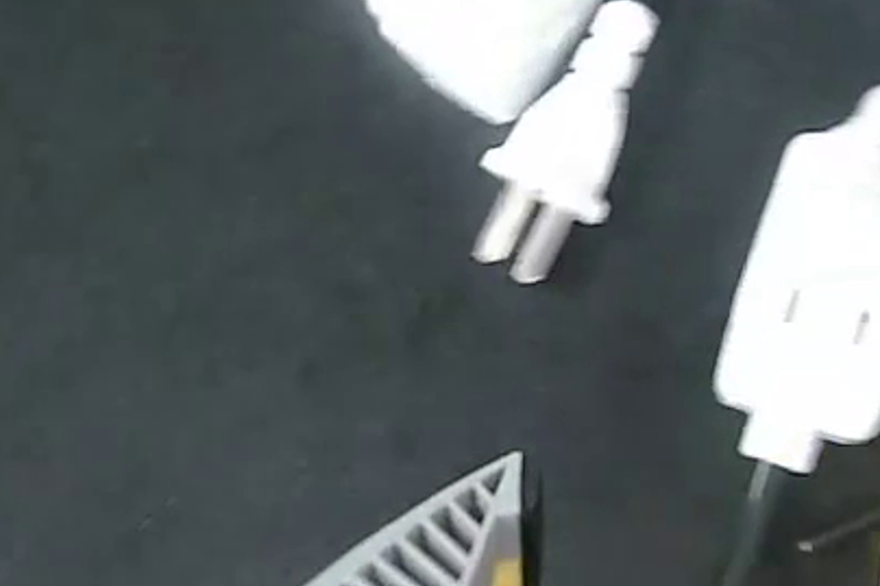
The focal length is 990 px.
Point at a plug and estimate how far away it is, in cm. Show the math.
Position in the image: (554, 164)
Edges: (484, 262), (637, 69)
Size in the image = √((637 - 484)² + (262 - 69)²) = 246 px
Actual size ≈ 4.7 cm
Distance = focal length × actual size / size in the image = 990 × 4.7 / 246 = 18.9 cm
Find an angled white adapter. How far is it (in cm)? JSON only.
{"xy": [863, 212], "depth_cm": 16.3}
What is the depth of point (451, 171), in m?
0.199
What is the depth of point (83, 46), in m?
0.215
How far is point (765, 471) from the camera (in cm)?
18.2
